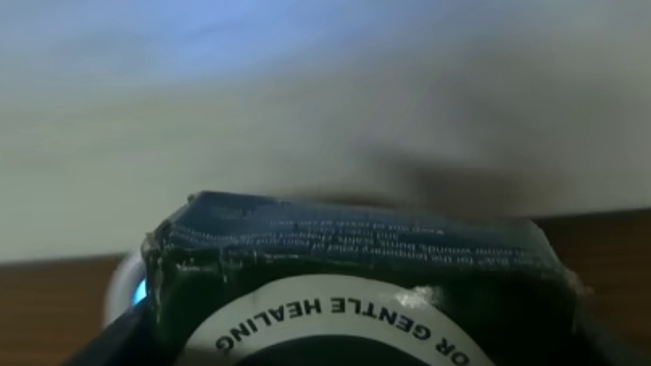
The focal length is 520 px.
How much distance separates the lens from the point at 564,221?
259 millimetres

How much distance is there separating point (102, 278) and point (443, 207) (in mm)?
198

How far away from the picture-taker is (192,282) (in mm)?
73

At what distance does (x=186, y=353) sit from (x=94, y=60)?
6.69 inches

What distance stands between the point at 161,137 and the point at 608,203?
0.692ft

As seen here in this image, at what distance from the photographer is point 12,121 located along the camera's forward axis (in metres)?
0.243

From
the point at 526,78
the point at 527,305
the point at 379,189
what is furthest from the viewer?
the point at 379,189

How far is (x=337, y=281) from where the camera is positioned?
72 millimetres

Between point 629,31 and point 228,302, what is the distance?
169 millimetres

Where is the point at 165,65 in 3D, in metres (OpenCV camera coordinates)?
(-0.064, -0.047, 0.208)

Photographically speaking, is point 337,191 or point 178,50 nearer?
point 178,50

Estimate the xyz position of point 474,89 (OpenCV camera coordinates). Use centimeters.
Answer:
(5.8, -3.6, 19.9)

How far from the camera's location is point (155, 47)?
202 millimetres

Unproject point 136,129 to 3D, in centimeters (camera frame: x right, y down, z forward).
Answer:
(-8.6, -2.4, 23.9)

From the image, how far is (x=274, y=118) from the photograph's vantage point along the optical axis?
0.223 m

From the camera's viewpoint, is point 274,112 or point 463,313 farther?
point 274,112

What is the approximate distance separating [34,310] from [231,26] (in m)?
0.217

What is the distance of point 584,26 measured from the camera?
174 mm

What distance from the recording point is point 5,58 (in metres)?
0.215

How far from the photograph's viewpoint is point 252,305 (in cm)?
7.3

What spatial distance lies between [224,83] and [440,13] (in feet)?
0.295

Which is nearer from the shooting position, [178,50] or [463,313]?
[463,313]

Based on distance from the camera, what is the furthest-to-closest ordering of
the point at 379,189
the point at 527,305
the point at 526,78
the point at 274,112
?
the point at 379,189
the point at 274,112
the point at 526,78
the point at 527,305
